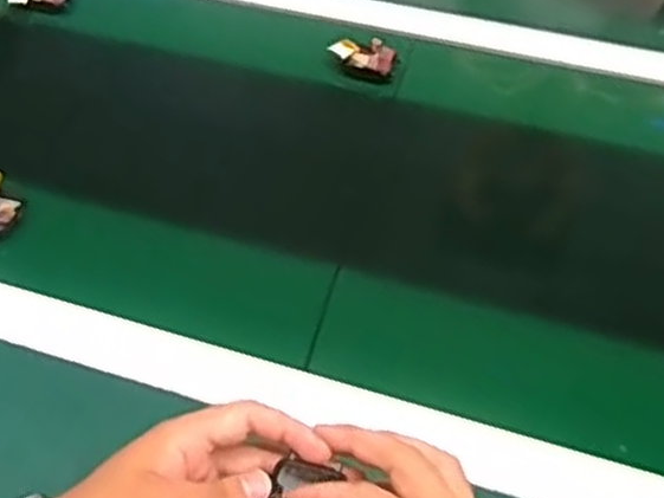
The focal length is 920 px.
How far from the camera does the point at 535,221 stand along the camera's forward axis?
4.246 ft

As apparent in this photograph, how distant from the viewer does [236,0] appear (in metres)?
0.820

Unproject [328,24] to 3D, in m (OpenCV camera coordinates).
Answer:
(-0.009, -0.196, 0.804)

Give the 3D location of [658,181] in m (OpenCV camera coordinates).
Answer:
(0.397, -0.087, 1.249)

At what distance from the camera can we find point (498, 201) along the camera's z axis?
1.275m

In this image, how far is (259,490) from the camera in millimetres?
442

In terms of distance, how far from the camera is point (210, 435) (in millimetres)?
439

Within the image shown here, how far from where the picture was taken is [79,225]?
0.634 meters

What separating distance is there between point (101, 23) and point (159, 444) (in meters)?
0.508

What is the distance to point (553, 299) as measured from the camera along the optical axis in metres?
1.335

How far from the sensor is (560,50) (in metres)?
0.828

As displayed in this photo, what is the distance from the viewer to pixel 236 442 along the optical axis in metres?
0.453

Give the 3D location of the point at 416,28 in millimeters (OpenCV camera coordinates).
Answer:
(65, -190, 810)
